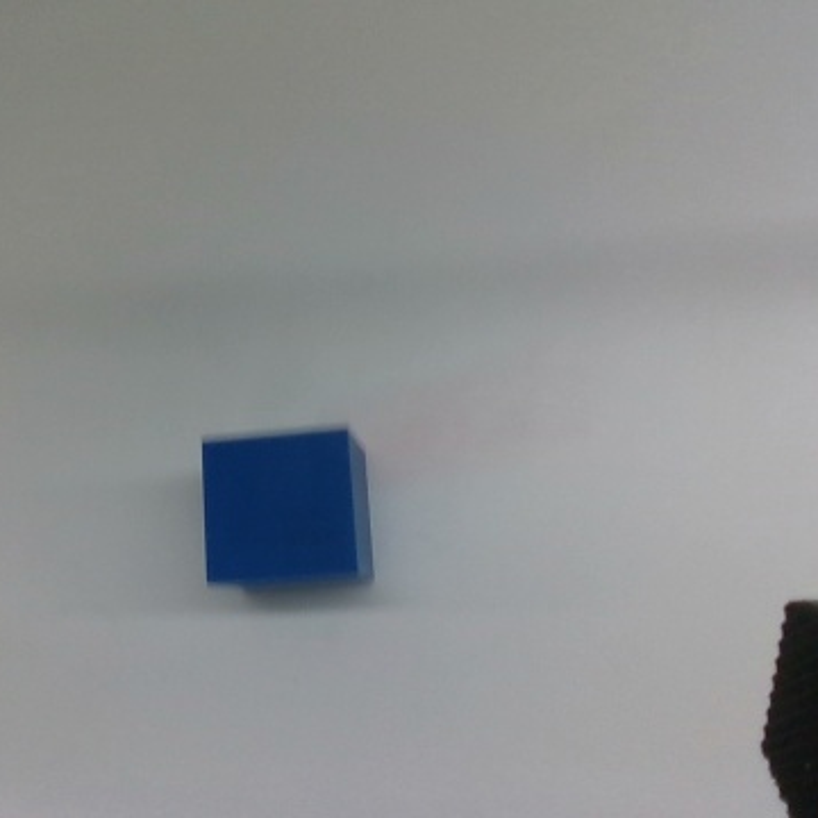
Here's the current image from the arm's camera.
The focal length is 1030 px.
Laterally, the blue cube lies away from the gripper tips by 14 mm to the left.
